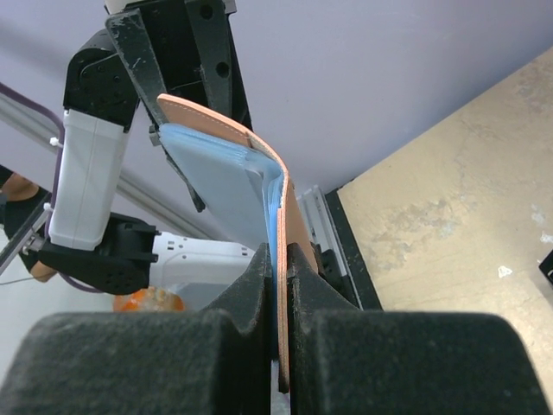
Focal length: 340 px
Are the camera and the point at (x=80, y=75) separated by more than 20 centimeters?
=> yes
If you stretched a string from the point at (x=364, y=135) straight to the point at (x=416, y=207), how long would it be?
=> ~20.5 centimeters
Please tell me the depth of the point at (x=85, y=128) as seen from the camera.
=> ~31.6 centimeters
